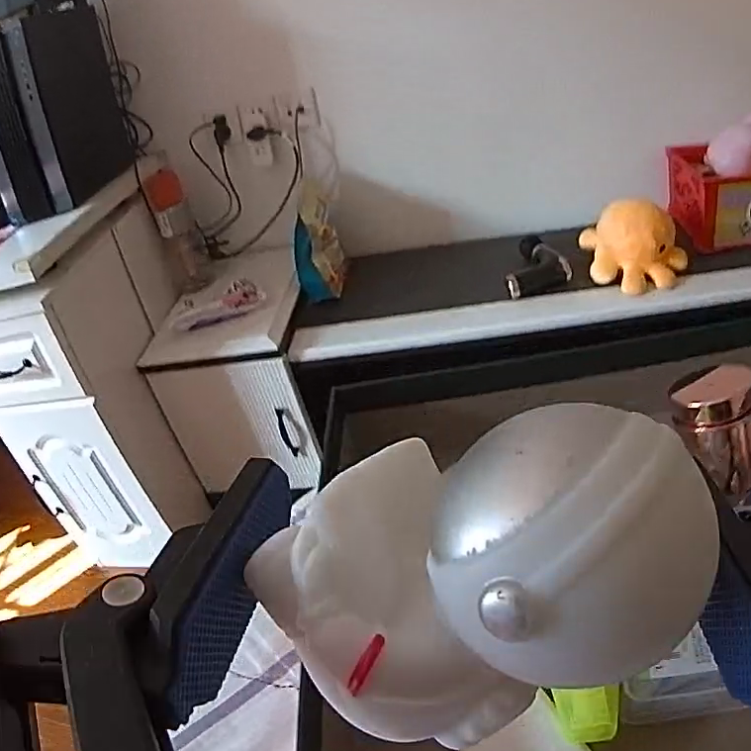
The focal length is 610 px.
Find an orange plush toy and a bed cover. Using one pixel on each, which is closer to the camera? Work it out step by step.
Orange plush toy: pixel (632, 237), depth ≈ 106.4 cm
Bed cover: pixel (236, 746), depth ≈ 19.6 cm
Compare the depths: 19.6 < 106.4
Closer to the camera: bed cover
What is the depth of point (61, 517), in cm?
102.1
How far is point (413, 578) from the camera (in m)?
0.078
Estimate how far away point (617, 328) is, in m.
1.034
